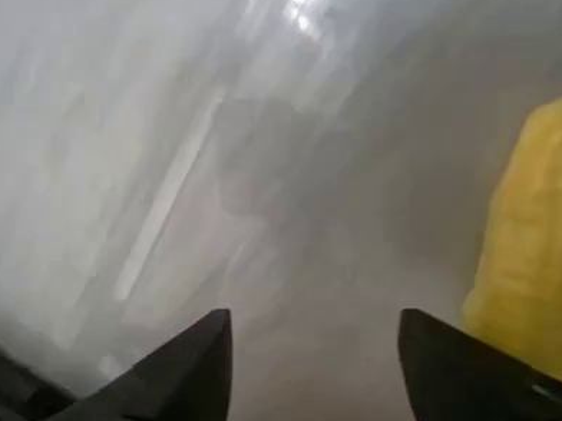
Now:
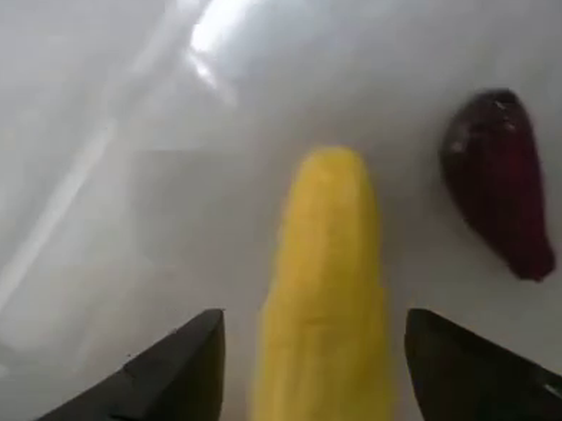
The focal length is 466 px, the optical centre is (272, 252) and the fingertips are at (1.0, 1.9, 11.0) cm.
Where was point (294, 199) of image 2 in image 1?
[513, 162]
